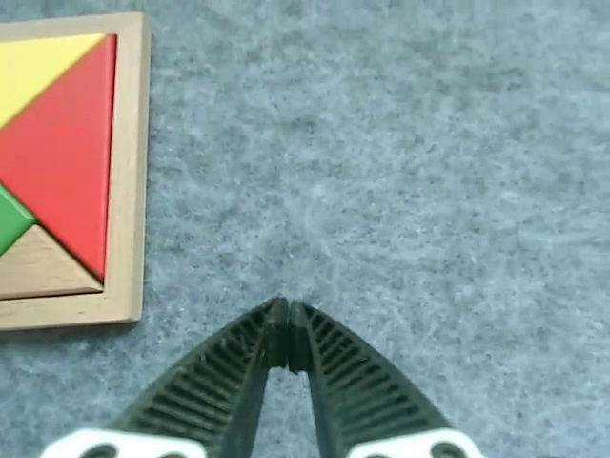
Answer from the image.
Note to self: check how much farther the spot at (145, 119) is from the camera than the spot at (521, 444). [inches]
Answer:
1.2 inches
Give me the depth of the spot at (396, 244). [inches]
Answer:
6.0 inches
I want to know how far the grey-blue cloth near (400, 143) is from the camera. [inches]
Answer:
6.4 inches
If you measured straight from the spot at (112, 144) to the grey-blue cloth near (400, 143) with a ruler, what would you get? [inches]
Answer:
4.2 inches
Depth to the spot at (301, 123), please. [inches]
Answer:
6.5 inches
